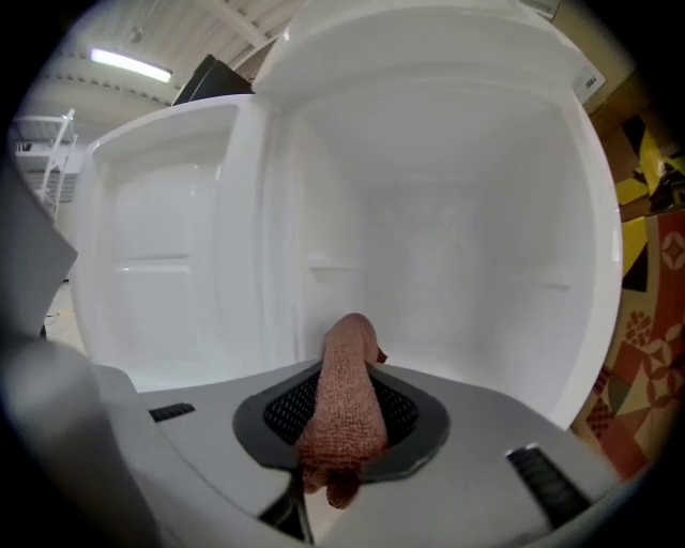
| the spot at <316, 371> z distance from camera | 82 mm |
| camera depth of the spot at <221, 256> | 113 mm |
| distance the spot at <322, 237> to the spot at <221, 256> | 98 mm |
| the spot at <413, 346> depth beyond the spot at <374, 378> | 165 mm |
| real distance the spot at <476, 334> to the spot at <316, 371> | 253 mm |
